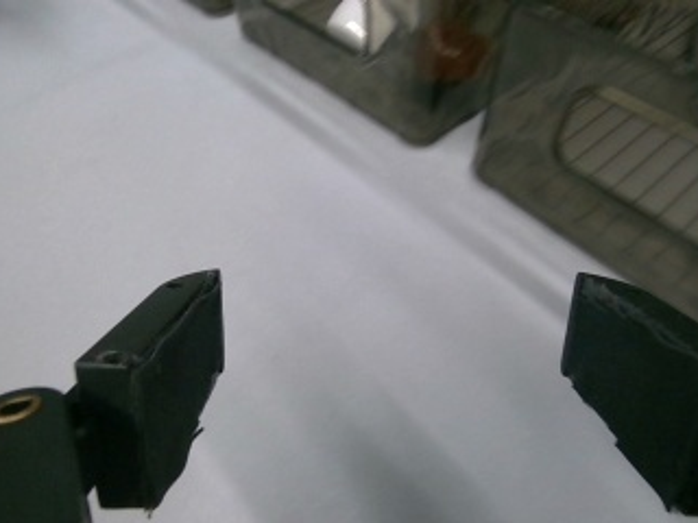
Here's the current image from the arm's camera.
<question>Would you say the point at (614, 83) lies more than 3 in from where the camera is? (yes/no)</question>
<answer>Yes</answer>
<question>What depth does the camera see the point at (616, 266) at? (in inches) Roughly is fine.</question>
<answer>7 in</answer>
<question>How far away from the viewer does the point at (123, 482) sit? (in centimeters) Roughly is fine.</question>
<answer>6 cm</answer>
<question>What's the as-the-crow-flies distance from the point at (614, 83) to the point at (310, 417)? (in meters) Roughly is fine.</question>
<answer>0.13 m</answer>
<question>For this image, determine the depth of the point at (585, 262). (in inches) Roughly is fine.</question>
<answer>7 in</answer>
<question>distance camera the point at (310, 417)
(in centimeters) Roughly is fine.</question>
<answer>15 cm</answer>
